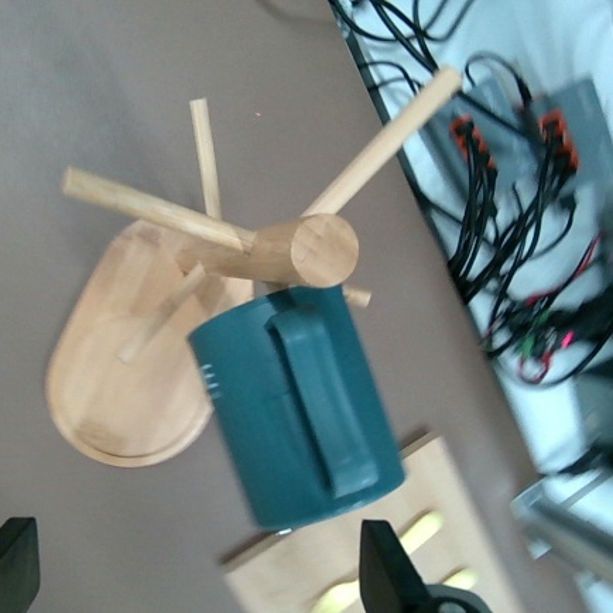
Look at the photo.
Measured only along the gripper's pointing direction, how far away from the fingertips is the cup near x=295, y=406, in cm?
6.1cm
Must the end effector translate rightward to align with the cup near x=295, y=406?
yes
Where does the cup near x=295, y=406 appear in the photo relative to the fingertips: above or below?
above
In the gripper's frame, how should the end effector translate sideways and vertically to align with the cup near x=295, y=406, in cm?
right: 3.5cm; up: 3.2cm
